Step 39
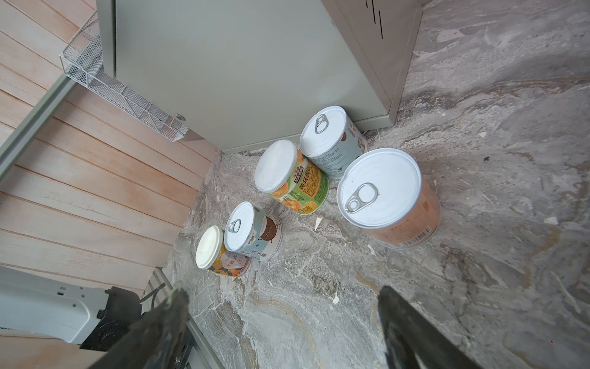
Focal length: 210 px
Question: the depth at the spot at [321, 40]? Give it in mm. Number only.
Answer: 208

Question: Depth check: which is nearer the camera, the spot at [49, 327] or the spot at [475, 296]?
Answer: spot at [475, 296]

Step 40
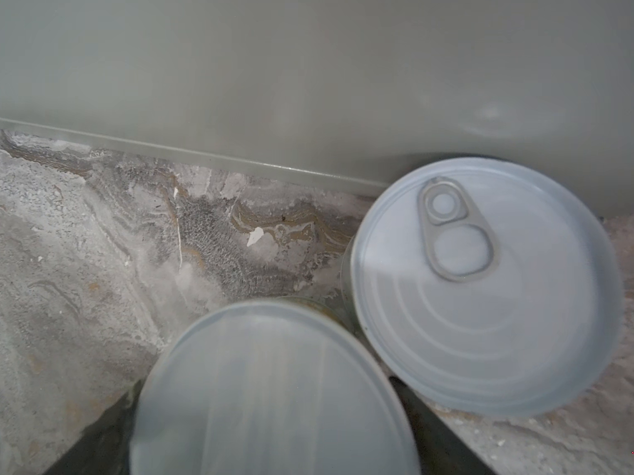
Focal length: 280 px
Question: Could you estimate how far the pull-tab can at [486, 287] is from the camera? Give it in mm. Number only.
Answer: 100

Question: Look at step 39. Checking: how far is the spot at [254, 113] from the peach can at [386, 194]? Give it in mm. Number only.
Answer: 283

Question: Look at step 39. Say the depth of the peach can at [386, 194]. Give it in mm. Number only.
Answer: 177

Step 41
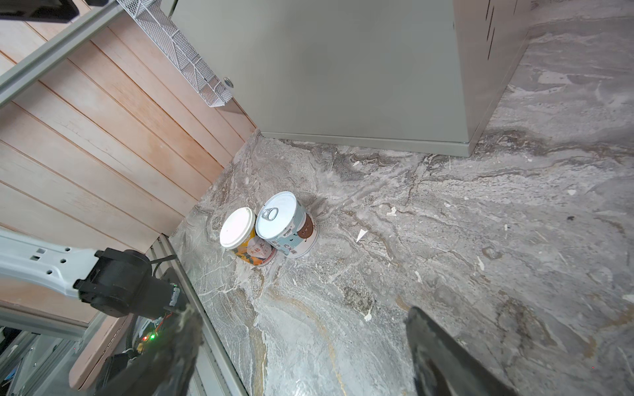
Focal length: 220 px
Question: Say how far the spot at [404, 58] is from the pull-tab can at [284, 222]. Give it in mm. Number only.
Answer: 224

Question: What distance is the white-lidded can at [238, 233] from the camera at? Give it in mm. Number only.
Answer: 325

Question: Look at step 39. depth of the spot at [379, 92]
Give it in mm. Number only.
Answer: 245

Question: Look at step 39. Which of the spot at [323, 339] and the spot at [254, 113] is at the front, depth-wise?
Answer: spot at [323, 339]

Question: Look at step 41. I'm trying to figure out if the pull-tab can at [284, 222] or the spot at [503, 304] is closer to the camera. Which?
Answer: spot at [503, 304]

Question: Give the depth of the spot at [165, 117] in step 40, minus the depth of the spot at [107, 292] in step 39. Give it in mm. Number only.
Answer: -235

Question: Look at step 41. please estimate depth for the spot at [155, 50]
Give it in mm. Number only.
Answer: 609

